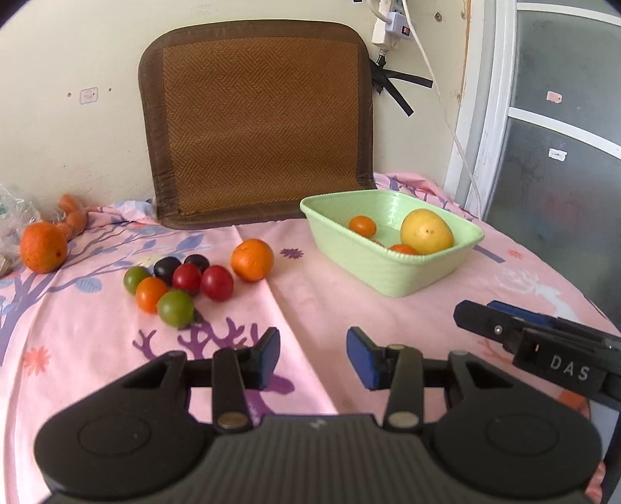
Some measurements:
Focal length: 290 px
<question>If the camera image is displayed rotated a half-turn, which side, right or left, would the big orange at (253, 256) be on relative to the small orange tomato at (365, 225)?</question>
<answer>Right</answer>
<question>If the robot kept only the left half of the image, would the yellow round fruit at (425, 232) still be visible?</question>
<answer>No</answer>
